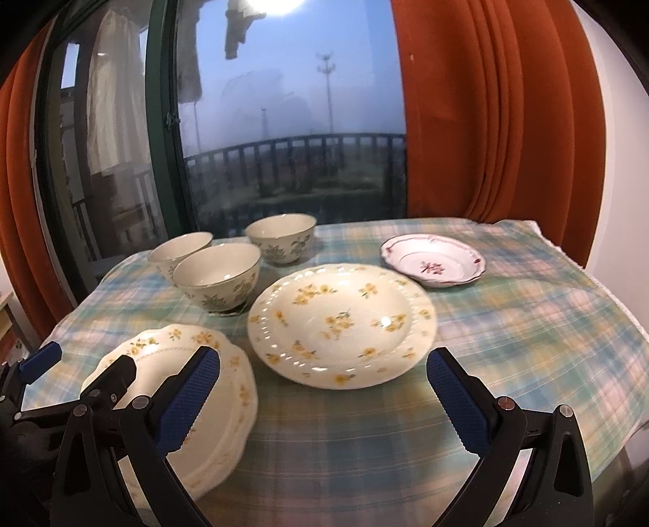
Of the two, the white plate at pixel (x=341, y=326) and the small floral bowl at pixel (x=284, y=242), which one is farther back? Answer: small floral bowl
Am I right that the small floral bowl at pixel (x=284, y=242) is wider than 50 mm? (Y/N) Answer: Y
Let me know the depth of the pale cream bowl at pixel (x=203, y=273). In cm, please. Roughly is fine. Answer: 34
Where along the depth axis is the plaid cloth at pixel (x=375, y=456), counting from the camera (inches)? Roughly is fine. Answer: 6
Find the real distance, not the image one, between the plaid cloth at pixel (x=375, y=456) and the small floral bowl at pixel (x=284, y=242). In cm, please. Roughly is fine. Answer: 31
